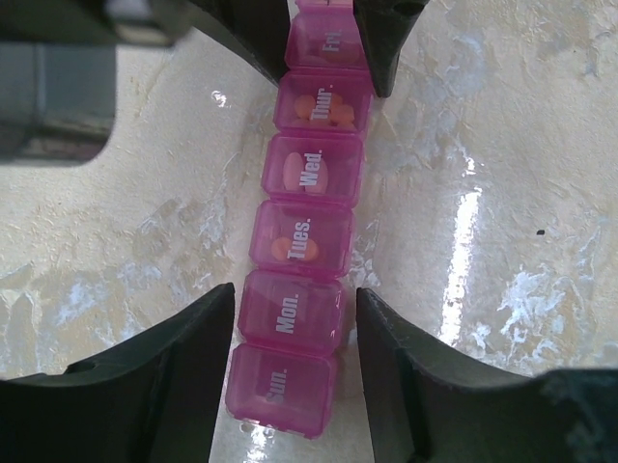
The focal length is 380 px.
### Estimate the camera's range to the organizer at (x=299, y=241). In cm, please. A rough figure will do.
14 centimeters

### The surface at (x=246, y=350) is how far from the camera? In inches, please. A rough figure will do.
6 inches

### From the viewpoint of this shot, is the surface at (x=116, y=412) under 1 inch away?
no

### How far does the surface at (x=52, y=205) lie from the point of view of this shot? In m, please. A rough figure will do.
0.19 meters

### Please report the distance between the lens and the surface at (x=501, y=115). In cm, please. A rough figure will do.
17 centimeters

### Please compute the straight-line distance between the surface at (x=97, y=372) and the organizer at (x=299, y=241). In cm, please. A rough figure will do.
9 centimeters

